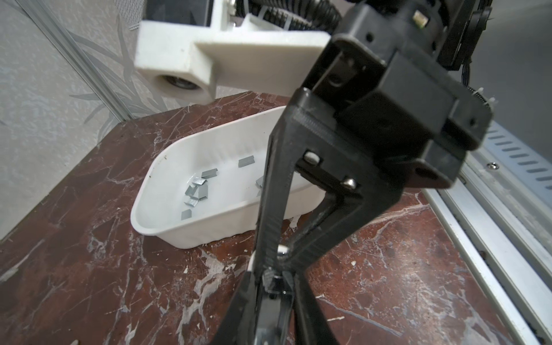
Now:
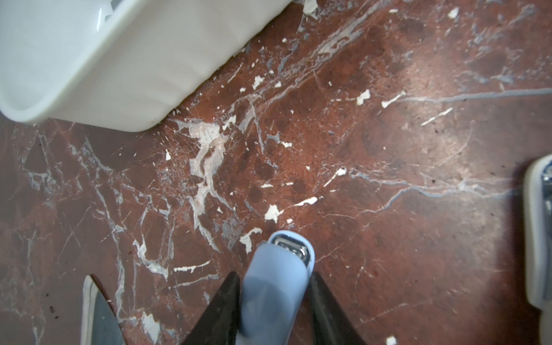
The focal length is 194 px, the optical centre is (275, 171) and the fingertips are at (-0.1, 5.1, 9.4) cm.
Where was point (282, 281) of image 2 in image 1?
out of view
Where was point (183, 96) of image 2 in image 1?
[213, 240]
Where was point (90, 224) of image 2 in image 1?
[107, 296]
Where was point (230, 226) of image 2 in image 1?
[199, 342]
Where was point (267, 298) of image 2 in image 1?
out of view
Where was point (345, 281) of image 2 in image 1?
out of view
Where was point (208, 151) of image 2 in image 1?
[211, 279]
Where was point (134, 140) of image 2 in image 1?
[172, 250]
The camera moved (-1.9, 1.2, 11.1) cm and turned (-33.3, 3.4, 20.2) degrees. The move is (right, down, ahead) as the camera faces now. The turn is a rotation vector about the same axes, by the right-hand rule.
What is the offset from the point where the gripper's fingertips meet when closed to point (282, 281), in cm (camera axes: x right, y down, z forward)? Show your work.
In image 1: out of view, so can't triangulate
Depth ≈ 7.9 cm
Right of the camera ≈ 0.3 cm
Down from the camera ≈ 4.2 cm
Offset = (right, down, depth) − fingertips = (0.3, 4.2, 7.9) − (-0.1, 5.1, 9.4) = (0.4, -0.9, -1.5) cm
Between the fingers? maybe
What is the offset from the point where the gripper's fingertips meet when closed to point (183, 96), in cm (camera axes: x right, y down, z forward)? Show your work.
In image 1: (213, 240)
Lens distortion: small, but non-square pixels can throw off triangulation
Depth ≈ 13.7 cm
Right of the camera ≈ -6.5 cm
Down from the camera ≈ -5.0 cm
Offset = (right, down, depth) − fingertips = (-6.5, -5.0, 13.7) − (-0.1, 5.1, 9.4) = (-6.4, -10.1, 4.3) cm
Between the fingers? no
